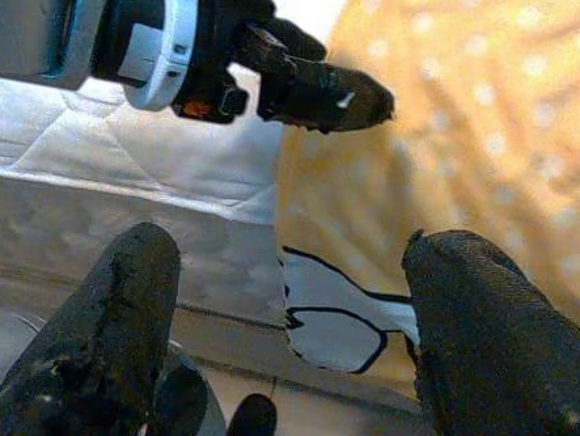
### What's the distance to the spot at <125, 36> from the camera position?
19.5 cm

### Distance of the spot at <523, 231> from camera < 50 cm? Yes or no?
yes

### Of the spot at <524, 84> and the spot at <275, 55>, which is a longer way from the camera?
the spot at <524, 84>

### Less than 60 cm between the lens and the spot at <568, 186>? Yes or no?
yes

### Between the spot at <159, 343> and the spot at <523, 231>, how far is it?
25.1 cm

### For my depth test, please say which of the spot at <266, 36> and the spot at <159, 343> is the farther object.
the spot at <266, 36>

